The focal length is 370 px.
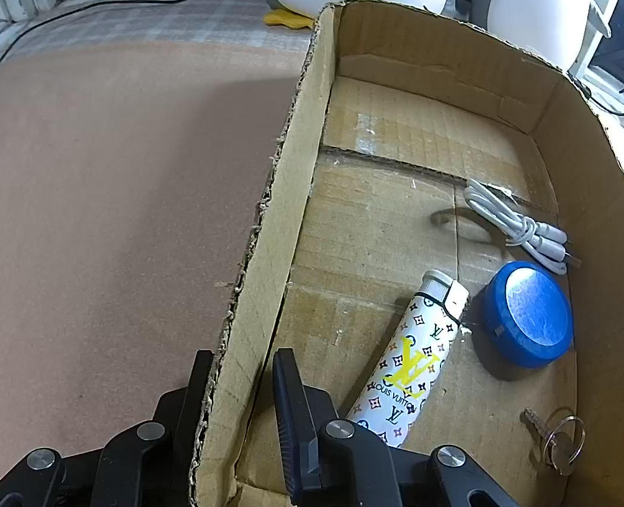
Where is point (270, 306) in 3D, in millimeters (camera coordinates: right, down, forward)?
(-14, 18, 121)

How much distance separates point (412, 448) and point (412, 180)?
0.128 meters

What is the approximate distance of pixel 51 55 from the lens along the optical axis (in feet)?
0.798

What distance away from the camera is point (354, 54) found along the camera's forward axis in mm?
219

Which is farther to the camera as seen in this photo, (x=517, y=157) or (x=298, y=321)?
(x=517, y=157)

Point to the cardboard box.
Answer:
(270,252)

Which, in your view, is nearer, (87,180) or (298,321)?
(298,321)

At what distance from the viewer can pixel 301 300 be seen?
0.470 ft

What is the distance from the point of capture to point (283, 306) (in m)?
0.140

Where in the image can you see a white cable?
[516,225]

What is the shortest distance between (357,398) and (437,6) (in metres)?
0.312

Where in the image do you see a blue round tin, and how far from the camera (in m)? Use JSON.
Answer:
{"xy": [527, 315], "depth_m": 0.136}

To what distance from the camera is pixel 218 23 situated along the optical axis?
0.277 metres

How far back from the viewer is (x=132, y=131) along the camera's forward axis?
0.191 meters

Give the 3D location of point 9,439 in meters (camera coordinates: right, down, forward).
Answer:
(-0.123, 0.079, 0.098)

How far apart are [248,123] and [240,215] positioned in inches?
2.64

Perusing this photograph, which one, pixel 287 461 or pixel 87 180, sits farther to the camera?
pixel 87 180

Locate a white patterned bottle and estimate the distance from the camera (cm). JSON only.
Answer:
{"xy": [415, 352], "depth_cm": 12.5}

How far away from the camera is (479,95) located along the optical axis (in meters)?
0.220

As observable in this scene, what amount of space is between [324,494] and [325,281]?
0.308 ft

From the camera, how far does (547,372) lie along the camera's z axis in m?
0.138
